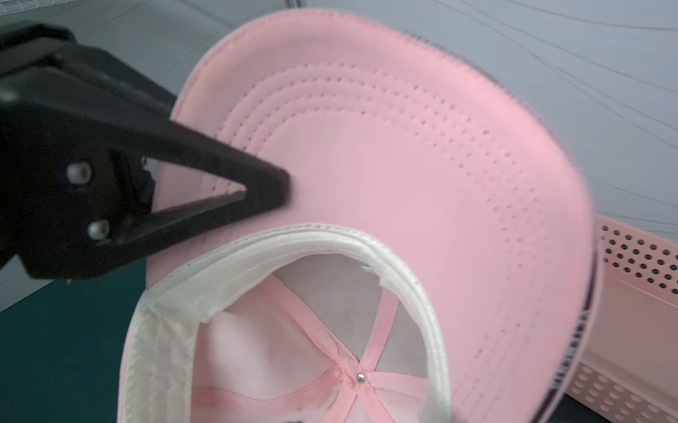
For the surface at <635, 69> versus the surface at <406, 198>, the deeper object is the surface at <635, 69>.
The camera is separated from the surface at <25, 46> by 14.9 cm.
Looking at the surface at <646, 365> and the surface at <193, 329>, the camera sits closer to the surface at <193, 329>.
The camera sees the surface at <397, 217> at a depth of 13.5 cm.
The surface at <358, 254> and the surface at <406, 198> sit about 2.8 cm from each other.
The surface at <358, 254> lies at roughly 14.2 cm from the camera.
